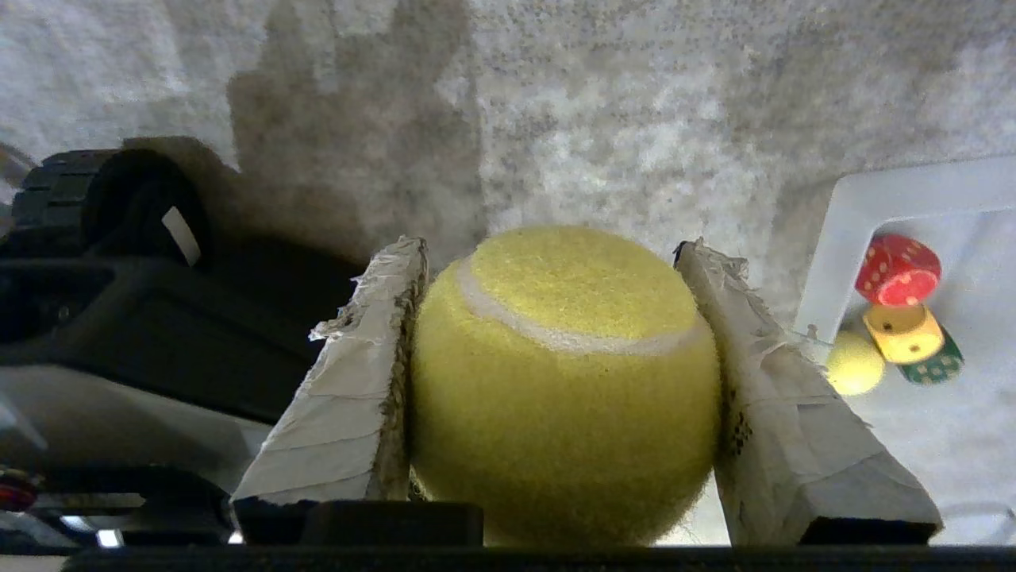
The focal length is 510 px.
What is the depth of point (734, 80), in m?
0.38
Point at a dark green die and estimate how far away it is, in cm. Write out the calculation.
Position in the image: (936, 366)
Endpoints: (913, 383), (956, 345)
Size in the image = √((956 - 913)² + (383 - 345)²) = 57 px
True size ≈ 5.4 cm
Distance from the camera = focal length · true size / size in the image = 510 · 5.4 / 57 = 48.3 cm
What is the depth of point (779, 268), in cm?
49.2
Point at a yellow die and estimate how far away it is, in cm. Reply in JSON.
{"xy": [906, 332], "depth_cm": 47.8}
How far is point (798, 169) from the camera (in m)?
0.42
